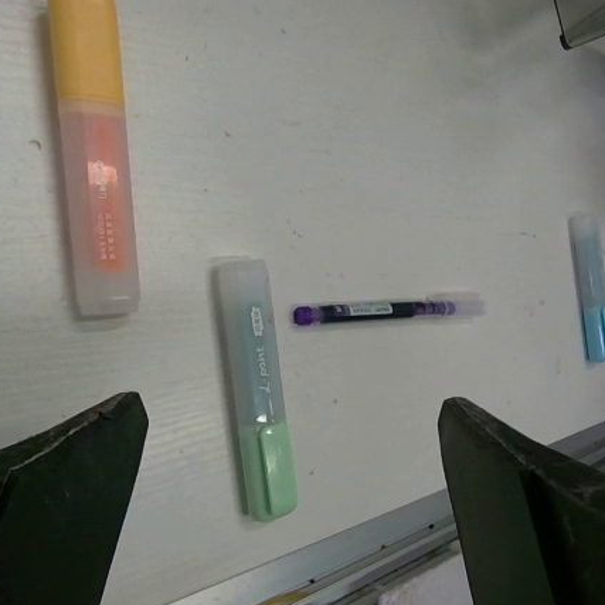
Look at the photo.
Turn the image a quarter turn anticlockwise: which of the orange highlighter at (82, 24) or the blue highlighter at (598, 318) is then nearer the right-hand edge? Answer: the blue highlighter
Is the claim 'the orange highlighter at (82, 24) is nearer the camera than the blue highlighter at (598, 318)' true? Answer: yes
To push the blue highlighter at (598, 318) away from the orange highlighter at (82, 24), should I put my hand on the right or left side of the blue highlighter at (598, 318), as seen from the camera? Answer: left
As a shutter curtain closes across the frame starting from the left, which is hidden last, the orange highlighter at (82, 24) or the blue highlighter at (598, 318)? Answer: the blue highlighter
